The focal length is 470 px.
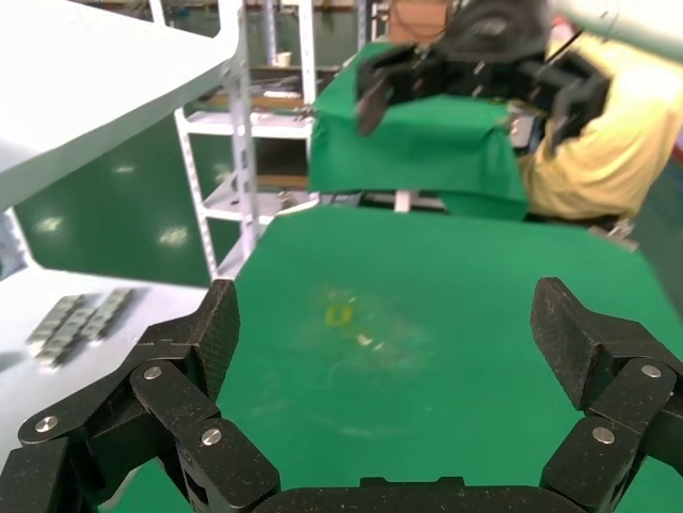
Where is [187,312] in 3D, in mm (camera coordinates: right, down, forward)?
(-254, 93, 770)

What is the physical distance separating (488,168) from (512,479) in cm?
111.1

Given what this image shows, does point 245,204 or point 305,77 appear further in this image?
point 305,77

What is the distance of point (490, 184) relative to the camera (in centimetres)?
140.4

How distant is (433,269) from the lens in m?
0.676

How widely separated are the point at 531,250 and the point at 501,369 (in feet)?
0.895

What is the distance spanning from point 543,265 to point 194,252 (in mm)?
1804

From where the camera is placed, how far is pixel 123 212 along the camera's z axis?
2.487 metres

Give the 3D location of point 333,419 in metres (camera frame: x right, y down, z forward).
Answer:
(-0.008, 0.163, 0.463)

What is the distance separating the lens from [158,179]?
282.9cm

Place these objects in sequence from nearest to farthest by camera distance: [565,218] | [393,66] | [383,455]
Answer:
[393,66]
[383,455]
[565,218]

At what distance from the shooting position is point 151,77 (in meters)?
0.483

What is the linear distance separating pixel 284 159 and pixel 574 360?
1856 mm

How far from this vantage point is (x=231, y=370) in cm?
51.3

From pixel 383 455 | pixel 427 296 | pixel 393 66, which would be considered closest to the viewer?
pixel 393 66

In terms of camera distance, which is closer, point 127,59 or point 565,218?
point 127,59

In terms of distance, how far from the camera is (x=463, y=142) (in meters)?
1.349

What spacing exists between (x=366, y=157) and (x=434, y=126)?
21.6 centimetres

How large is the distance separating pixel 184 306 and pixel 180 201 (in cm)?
196.5

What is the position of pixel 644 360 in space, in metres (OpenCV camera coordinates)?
(0.070, 0.024, 0.105)

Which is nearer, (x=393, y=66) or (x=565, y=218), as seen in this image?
(x=393, y=66)

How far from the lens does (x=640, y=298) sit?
0.628 metres

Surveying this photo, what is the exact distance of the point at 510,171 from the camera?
1.368 m
